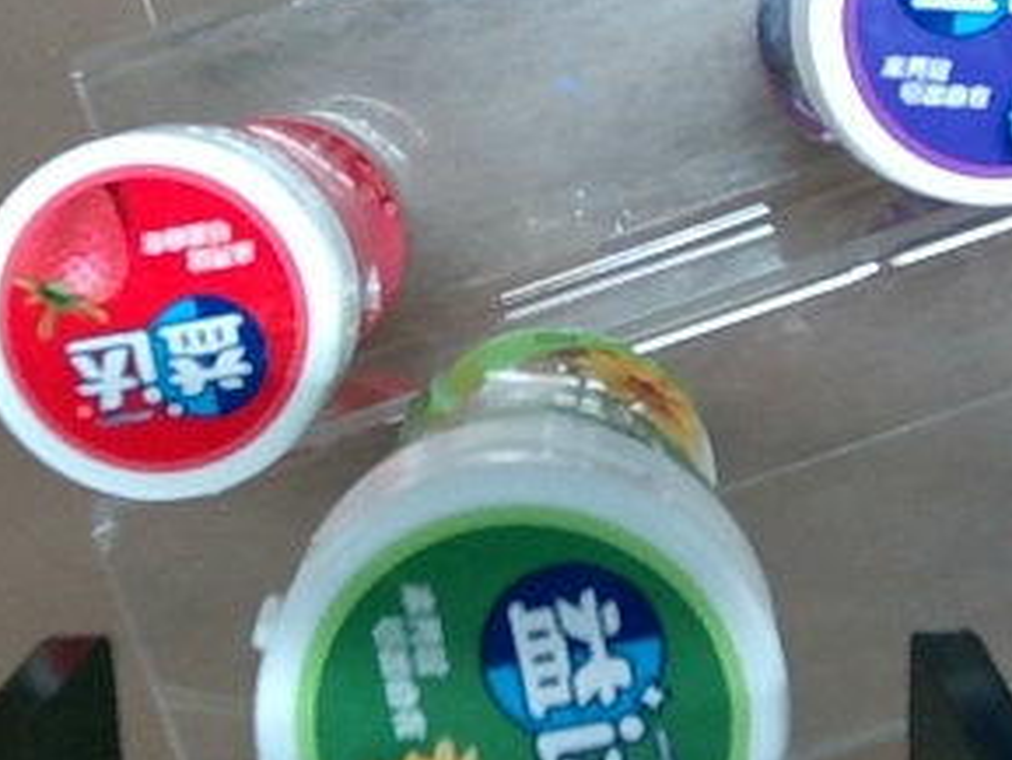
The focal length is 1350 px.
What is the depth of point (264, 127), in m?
0.242
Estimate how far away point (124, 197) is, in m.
0.194
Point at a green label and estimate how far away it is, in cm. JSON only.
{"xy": [520, 705], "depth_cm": 13.3}
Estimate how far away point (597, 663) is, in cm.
13.2
